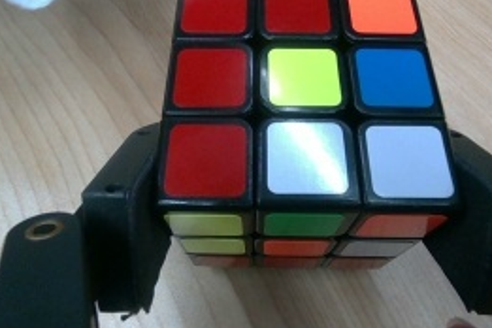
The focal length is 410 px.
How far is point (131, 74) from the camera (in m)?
0.166
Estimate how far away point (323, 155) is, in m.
0.066
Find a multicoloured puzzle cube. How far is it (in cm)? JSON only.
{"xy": [306, 176], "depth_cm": 6.5}
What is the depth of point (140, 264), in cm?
6.7
